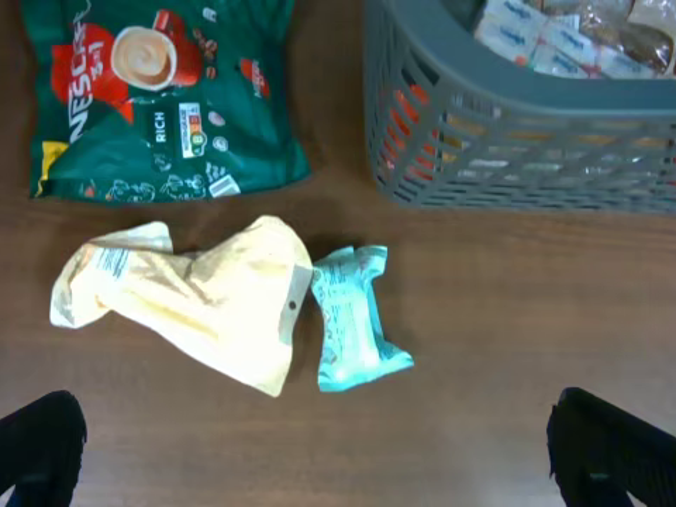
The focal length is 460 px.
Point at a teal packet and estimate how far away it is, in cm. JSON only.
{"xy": [361, 358], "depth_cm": 37.6}
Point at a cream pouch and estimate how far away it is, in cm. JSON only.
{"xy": [216, 297], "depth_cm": 38.2}
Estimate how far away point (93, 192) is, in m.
0.379
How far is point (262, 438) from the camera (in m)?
0.393
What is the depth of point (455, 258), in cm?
44.4
